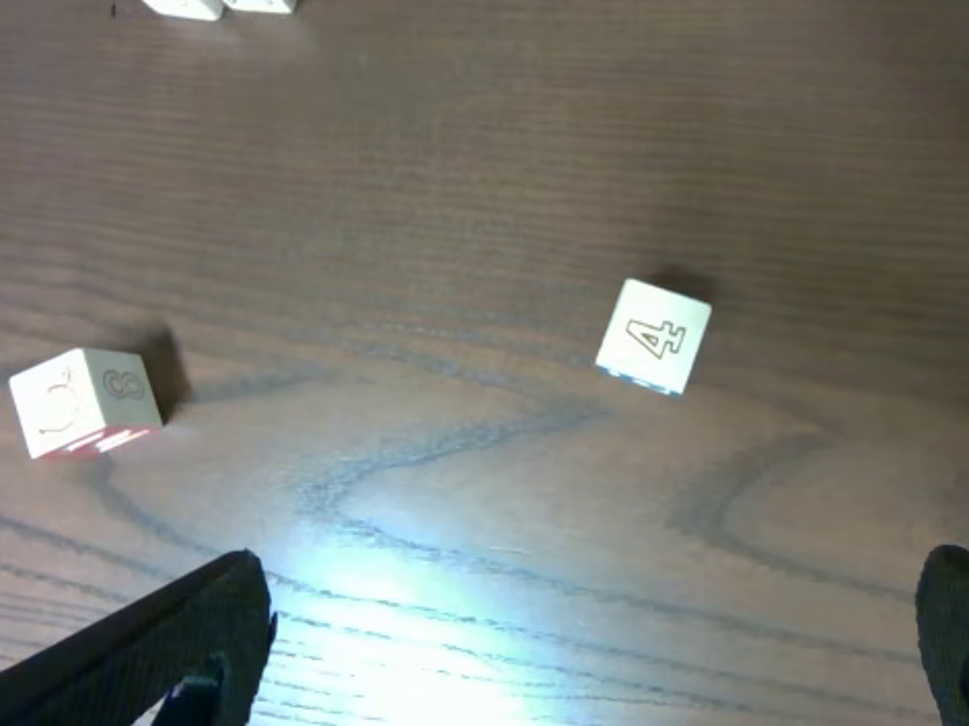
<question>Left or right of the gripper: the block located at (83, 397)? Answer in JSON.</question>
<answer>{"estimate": "left"}</answer>
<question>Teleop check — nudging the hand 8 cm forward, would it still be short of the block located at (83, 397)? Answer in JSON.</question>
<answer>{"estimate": true}</answer>
